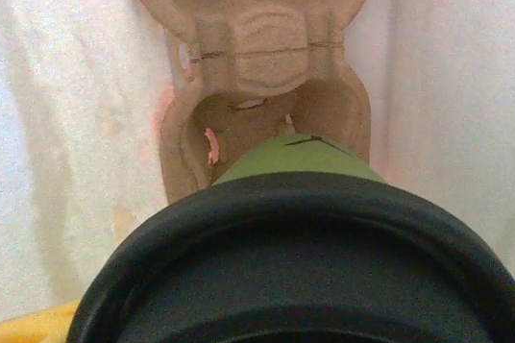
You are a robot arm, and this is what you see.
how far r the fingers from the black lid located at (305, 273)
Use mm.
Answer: 43mm
